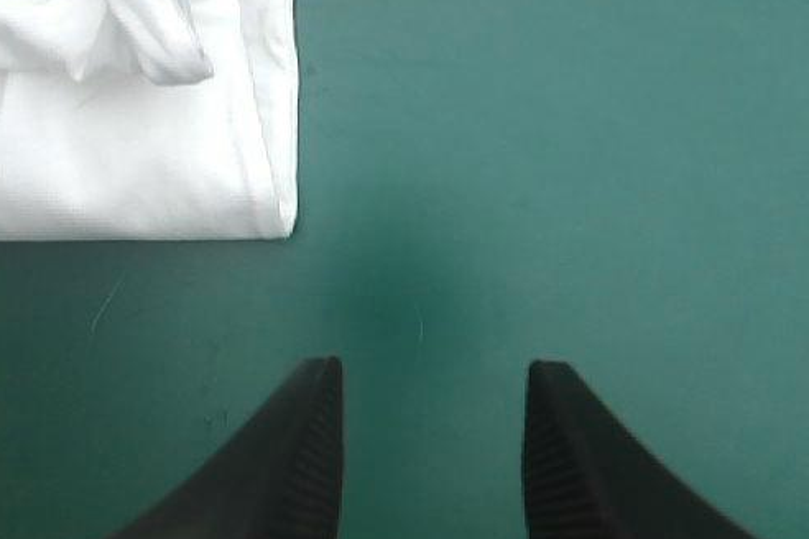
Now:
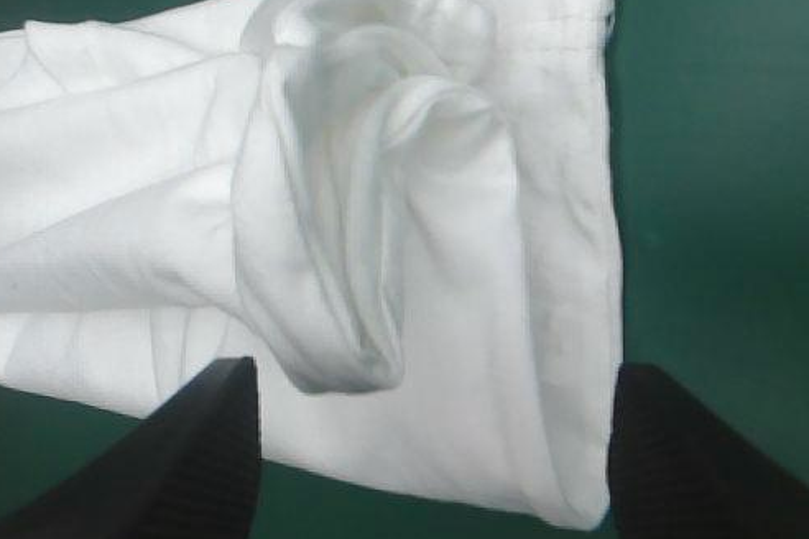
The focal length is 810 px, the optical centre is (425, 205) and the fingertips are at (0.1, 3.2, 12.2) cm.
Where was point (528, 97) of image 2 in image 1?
out of view
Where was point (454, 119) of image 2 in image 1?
out of view
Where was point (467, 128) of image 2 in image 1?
out of view
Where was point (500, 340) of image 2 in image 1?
[237, 103]
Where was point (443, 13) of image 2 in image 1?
out of view
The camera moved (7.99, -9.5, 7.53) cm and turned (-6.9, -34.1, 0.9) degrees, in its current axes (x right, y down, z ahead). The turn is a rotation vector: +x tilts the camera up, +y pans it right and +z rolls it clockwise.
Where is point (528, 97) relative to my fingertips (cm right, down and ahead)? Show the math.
In image 1: out of view, so can't triangulate
Depth ≈ 19.3 cm
Right of the camera = (x − centre x) × depth ÷ focal length = (528 − 425) × 19.3 ÷ 810 = 2.5 cm
Down from the camera = (y − centre y) × depth ÷ focal length = (97 − 205) × 19.3 ÷ 810 = -2.6 cm
Offset = (right, down, depth) − fingertips = (2.5, -2.6, 19.3) − (0.1, 3.2, 12.2) = (2.4, -5.8, 7.1) cm
Between the fingers? no
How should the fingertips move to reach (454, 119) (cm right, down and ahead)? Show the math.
In image 1: out of view, so can't triangulate
Depth ≈ 18.2 cm
Right of the camera = (x − centre x) × depth ÷ focal length = (454 − 425) × 18.2 ÷ 810 = 0.7 cm
Down from the camera = (y − centre y) × depth ÷ focal length = (119 − 205) × 18.2 ÷ 810 = -1.9 cm
Offset = (right, down, depth) − fingertips = (0.7, -1.9, 18.2) − (0.1, 3.2, 12.2) = (0.6, -5.1, 6.0) cm
Between the fingers? no
